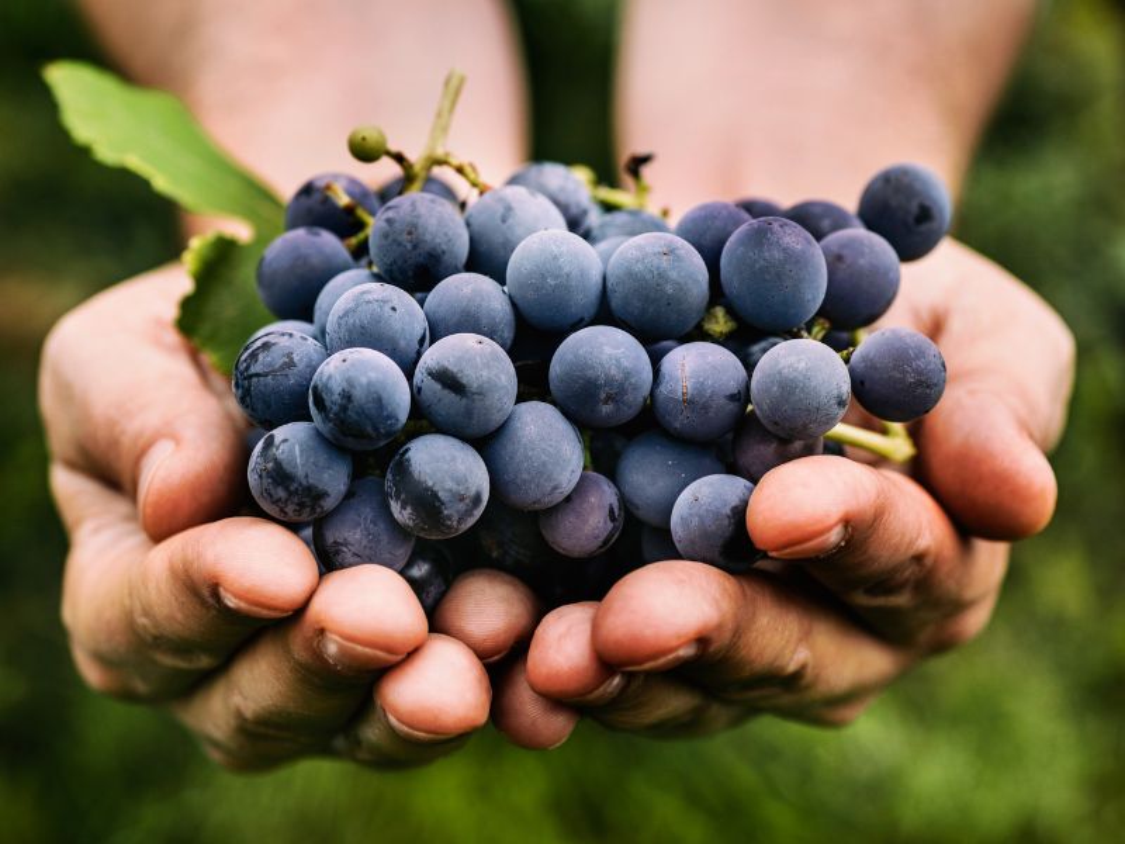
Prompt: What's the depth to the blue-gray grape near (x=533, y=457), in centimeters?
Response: The blue-gray grape near (x=533, y=457) sits about 24.6 centimeters away.

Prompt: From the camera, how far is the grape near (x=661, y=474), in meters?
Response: It's about 0.256 meters away.

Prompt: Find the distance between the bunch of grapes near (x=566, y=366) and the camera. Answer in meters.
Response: The depth is 0.250 meters.

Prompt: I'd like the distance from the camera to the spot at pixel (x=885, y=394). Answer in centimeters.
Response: Somewhere near 25.9 centimeters.

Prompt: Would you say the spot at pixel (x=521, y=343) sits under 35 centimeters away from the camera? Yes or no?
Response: Yes

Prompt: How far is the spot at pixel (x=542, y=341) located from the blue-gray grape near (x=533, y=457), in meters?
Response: 0.027 meters or so.

